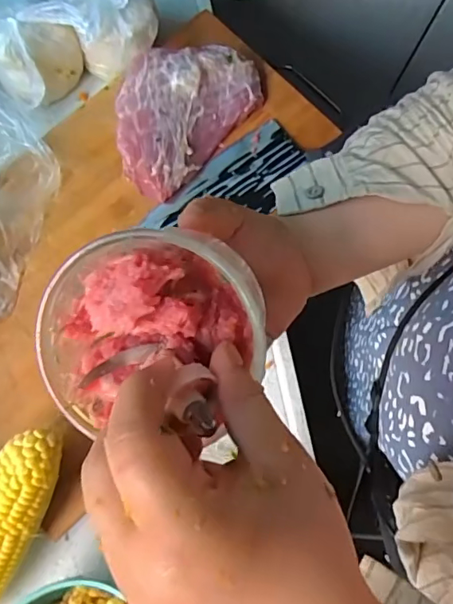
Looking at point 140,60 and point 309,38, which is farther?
point 309,38

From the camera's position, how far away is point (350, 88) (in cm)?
91.0

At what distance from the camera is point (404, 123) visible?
1.009 ft

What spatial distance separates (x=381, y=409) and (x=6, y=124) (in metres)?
0.427

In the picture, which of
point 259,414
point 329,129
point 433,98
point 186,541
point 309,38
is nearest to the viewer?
point 186,541

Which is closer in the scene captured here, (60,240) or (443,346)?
(443,346)

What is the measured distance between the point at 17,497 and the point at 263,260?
0.267m

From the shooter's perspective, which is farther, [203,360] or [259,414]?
[203,360]

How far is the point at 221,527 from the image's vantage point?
0.153m

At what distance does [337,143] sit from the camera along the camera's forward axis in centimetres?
48.3

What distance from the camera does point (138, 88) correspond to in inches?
17.36

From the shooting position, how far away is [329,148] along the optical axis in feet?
1.571

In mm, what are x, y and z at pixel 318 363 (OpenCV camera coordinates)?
(136, 89, 742)

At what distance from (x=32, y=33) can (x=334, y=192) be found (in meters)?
0.349

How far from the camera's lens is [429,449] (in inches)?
13.29

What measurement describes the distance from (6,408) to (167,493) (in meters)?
0.353

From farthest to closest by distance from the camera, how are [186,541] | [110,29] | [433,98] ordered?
1. [110,29]
2. [433,98]
3. [186,541]

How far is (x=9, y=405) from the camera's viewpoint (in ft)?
1.489

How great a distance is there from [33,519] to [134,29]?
427 millimetres

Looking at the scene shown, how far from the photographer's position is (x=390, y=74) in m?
0.874

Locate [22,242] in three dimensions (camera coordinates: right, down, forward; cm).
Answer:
(-19.6, -5.8, 47.8)

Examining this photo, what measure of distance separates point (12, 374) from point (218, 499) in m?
0.357

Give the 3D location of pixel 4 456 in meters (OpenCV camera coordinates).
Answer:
(-0.170, 0.117, 0.397)
